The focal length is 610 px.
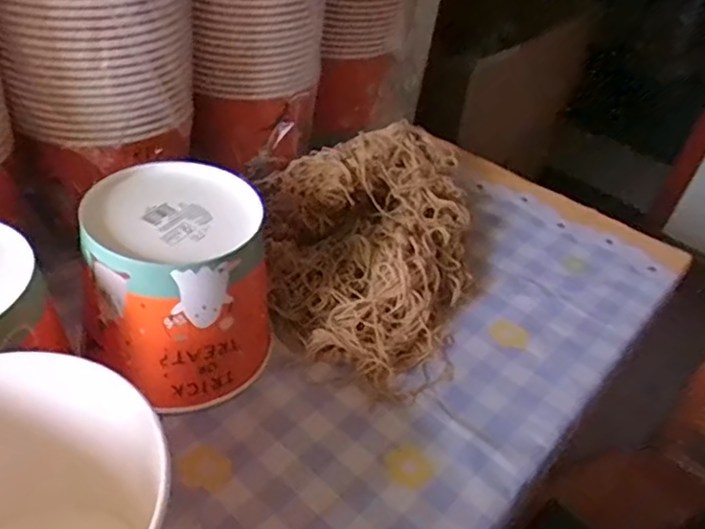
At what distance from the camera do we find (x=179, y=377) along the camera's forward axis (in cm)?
45.2

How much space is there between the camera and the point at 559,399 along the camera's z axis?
21.23 inches

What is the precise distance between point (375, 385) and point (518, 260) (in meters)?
0.270

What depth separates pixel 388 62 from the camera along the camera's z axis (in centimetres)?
77.5

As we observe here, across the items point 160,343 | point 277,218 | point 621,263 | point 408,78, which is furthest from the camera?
point 408,78

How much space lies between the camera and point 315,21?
1.930 ft

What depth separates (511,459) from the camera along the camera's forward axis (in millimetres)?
481

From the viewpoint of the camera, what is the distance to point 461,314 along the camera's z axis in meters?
0.596

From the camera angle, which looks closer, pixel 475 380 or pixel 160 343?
pixel 160 343

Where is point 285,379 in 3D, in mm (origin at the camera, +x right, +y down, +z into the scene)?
(-57, 98, 518)

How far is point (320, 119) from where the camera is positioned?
83.8cm

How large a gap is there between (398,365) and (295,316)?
101mm

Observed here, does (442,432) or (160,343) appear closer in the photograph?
(160,343)

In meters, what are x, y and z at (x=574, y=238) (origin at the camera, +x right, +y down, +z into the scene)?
(0.263, -0.031, 0.746)

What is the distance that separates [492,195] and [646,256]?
0.191 metres

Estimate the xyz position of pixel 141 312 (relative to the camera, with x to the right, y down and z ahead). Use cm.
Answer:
(-14.7, 3.4, 41.6)

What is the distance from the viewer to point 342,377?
52.2cm

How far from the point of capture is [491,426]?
504 millimetres

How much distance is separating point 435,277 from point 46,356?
1.143 feet

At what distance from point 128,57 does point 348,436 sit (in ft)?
1.128

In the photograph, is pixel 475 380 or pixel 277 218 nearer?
pixel 475 380

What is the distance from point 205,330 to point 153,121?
19.8 cm

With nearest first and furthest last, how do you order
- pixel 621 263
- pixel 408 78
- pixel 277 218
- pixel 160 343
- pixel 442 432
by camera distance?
pixel 160 343
pixel 442 432
pixel 277 218
pixel 621 263
pixel 408 78
